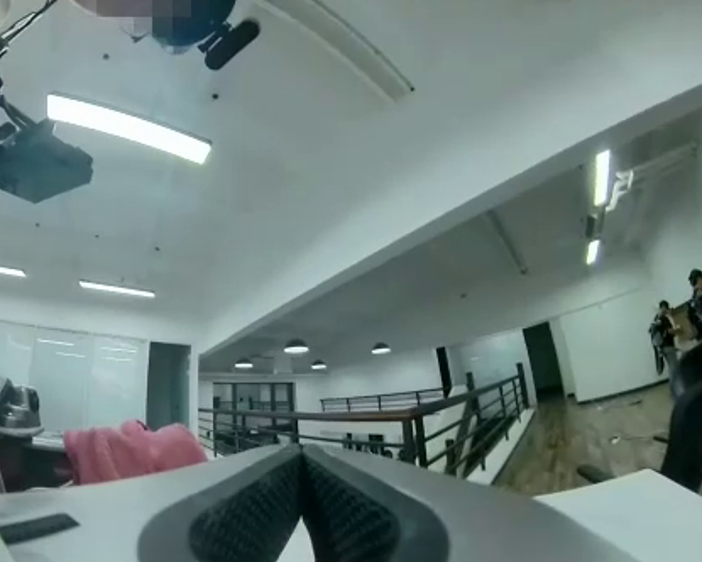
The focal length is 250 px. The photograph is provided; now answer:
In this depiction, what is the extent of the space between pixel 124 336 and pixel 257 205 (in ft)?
11.557

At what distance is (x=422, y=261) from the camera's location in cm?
463.4

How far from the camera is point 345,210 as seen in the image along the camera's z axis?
2.222m

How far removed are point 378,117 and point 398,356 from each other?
5666 millimetres

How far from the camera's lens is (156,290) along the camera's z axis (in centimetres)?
409.5

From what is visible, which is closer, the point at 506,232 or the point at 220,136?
the point at 220,136

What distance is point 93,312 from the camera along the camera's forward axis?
124.89 inches

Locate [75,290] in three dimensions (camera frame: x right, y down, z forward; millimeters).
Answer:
(-4908, 0, 3002)

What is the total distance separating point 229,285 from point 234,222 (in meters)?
1.106

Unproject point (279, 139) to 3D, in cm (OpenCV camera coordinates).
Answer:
(-66.8, -144.5, 237.4)

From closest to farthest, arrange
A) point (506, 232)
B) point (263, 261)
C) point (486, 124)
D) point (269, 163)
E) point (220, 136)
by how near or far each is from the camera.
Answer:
point (486, 124)
point (220, 136)
point (269, 163)
point (263, 261)
point (506, 232)

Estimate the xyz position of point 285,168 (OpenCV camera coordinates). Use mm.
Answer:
(-701, -1275, 2705)

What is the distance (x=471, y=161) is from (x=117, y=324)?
5538mm

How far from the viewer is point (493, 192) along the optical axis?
1.421 metres

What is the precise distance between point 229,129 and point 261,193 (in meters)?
0.930

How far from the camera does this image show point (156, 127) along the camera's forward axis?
124.3 cm

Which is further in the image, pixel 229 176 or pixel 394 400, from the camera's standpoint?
pixel 394 400

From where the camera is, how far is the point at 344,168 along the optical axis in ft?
7.730

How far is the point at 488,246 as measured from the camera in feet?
14.540

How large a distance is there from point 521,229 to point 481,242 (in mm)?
735

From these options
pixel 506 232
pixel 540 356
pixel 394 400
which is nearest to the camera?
pixel 506 232

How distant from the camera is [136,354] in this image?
3580mm

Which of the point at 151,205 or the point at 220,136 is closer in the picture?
the point at 220,136
